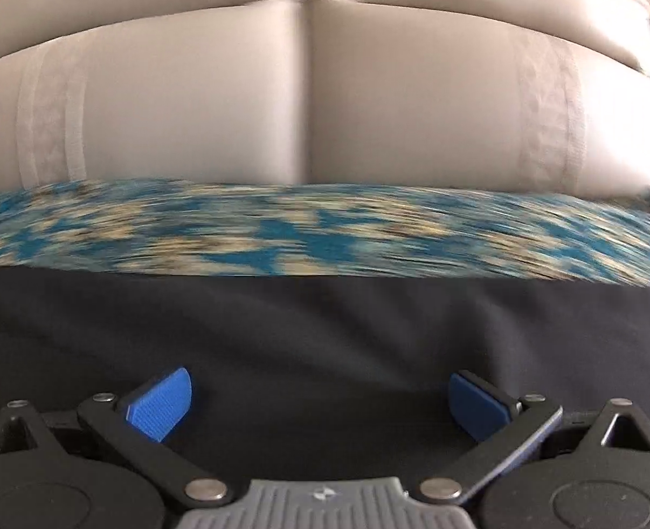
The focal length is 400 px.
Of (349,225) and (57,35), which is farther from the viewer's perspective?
(57,35)

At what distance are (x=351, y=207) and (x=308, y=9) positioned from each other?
0.327m

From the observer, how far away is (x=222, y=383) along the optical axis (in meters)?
0.154

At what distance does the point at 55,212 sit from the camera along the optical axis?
1.146 feet

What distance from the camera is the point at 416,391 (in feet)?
0.502

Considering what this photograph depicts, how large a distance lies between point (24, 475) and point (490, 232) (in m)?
0.307

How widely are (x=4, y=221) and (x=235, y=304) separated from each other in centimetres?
35.4

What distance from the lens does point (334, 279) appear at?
21.4cm

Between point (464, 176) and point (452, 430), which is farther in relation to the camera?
point (464, 176)

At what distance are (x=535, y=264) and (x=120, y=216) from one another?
336mm

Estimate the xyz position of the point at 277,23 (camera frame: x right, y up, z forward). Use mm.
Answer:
(-61, 312, 451)

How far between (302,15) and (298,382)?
1.609 ft

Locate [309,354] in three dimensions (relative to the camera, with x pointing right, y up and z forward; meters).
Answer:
(-0.007, -0.038, 0.169)

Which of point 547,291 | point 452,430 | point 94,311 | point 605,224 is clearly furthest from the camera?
point 605,224

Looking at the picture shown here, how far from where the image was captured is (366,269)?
242 mm

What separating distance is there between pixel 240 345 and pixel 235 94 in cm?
37.0

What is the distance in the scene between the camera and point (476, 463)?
63 mm

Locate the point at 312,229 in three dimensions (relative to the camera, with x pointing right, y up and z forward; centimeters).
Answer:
(-0.9, 2.5, 29.1)

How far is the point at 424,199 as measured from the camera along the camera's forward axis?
1.185 feet

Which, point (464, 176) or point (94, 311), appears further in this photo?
point (464, 176)

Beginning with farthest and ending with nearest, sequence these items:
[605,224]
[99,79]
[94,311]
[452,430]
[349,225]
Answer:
[99,79] > [605,224] > [349,225] > [94,311] > [452,430]

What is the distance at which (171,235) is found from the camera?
0.910 feet

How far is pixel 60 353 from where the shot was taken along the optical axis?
15.8 cm
